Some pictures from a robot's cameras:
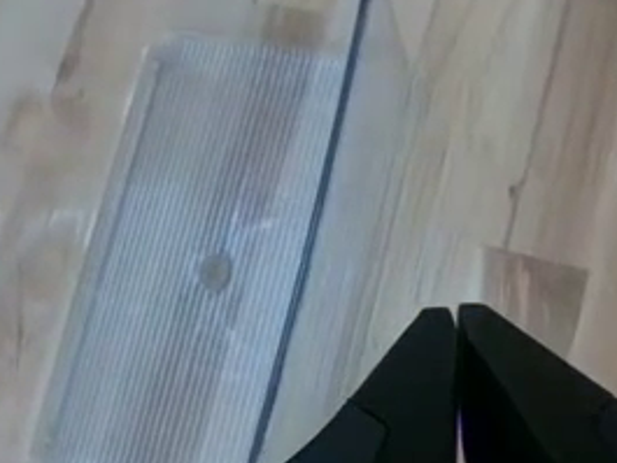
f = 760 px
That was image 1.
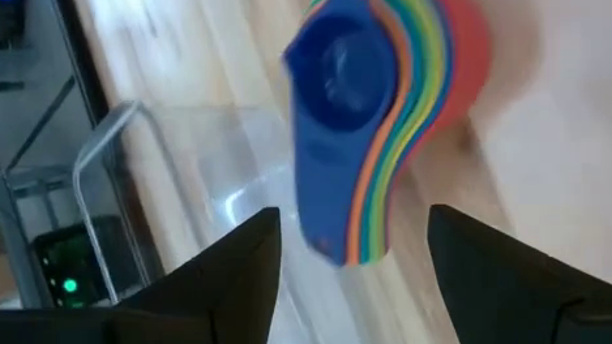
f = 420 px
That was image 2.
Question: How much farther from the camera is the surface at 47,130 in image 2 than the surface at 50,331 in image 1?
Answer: 116.3 inches

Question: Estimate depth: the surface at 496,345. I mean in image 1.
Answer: approx. 3.5 inches

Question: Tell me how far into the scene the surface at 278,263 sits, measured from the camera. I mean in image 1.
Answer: approx. 12.4 inches

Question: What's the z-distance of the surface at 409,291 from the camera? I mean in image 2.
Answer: approx. 10.4 inches

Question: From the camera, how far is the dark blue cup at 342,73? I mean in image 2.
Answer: approx. 7.2 inches

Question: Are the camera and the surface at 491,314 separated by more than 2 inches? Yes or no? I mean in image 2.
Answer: yes

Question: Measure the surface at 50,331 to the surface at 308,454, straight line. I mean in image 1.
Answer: approx. 12.1 inches

